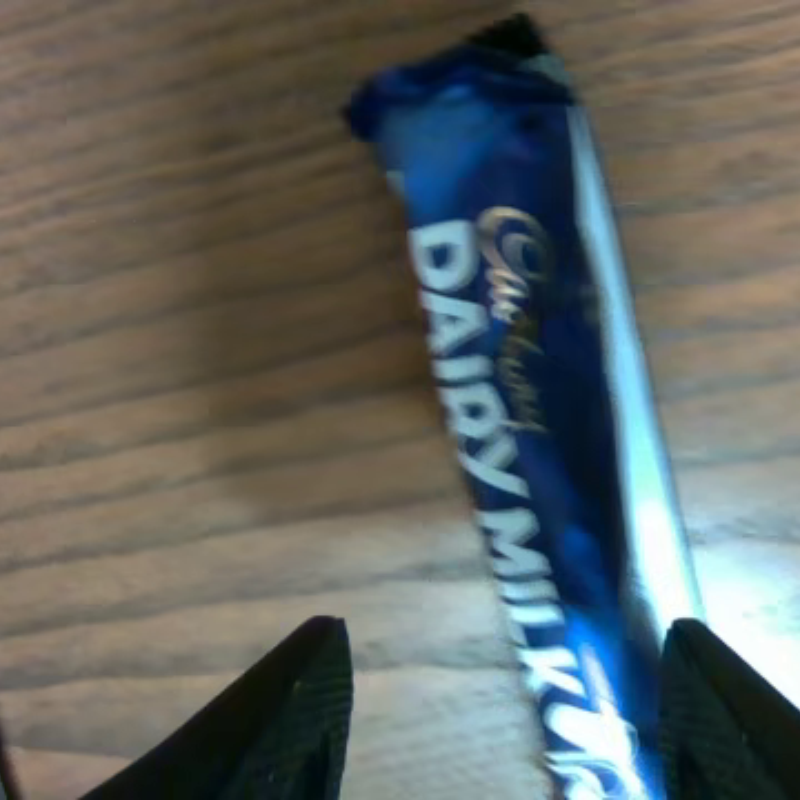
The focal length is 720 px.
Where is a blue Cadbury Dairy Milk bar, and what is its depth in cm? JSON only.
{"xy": [472, 121], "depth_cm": 10.1}
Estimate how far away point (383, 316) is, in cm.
12.8
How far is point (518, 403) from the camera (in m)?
0.102
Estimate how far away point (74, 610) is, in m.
0.139
